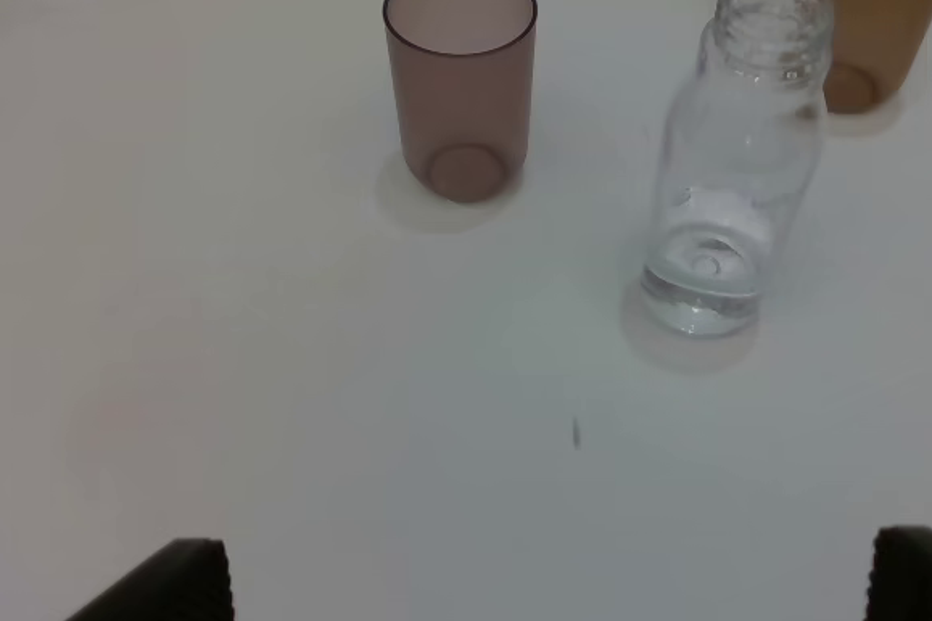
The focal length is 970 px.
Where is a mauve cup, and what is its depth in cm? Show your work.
Location: (459, 81)
Edge pixels: (393, 82), (531, 82)
Size in pixels = 531 - 393 = 138 px
Physical size: about 6.2 cm
Depth = focal length * physical size / size in pixels = 970 * 6.2 / 138 = 43.6 cm
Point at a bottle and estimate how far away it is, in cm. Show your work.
Location: (738, 155)
Edge pixels: (664, 142), (815, 167)
Size in pixels = sqrt((815 - 664)^2 + (167 - 142)^2) = 153 px
Physical size: about 5.7 cm
Depth = focal length * physical size / size in pixels = 970 * 5.7 / 153 = 36.1 cm
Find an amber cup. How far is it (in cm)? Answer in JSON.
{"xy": [879, 10], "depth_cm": 46.9}
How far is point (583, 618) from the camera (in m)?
0.348
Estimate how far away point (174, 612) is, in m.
0.099
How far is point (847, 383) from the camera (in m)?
0.417
